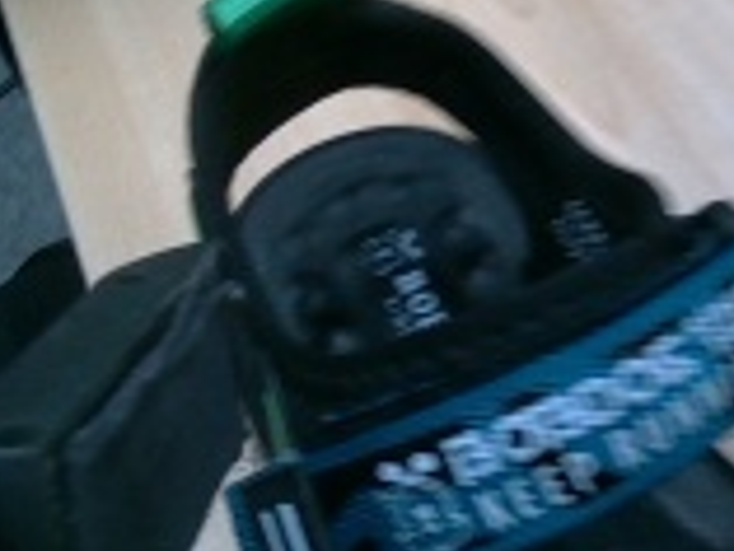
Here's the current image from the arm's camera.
(1) Camera-to-black sandal at pixel (530,436) range, in inches?
Solution: Around 4.4 in.
(2) What's the z-distance of the surface at (628,72) from the camera, in inches?
Solution: Around 9.6 in.
(3) Judging by depth only, is the surface at (320,515) nearer to the viewer than the surface at (610,67)?
Solution: Yes.
(4) Let me know the depth of the surface at (712,366). (Unit: inches)
Solution: Around 4.3 in.
(5) Please report the distance between the lens and the surface at (123,161). (Unit: inches)
Solution: Around 10.3 in.
